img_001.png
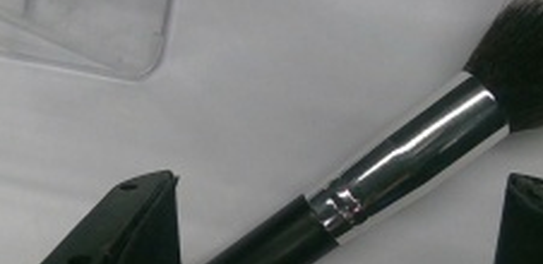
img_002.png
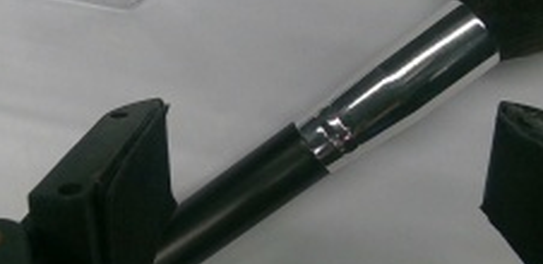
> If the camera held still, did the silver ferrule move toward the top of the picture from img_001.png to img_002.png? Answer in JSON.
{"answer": "yes"}
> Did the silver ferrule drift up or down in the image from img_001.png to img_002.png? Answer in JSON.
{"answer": "up"}
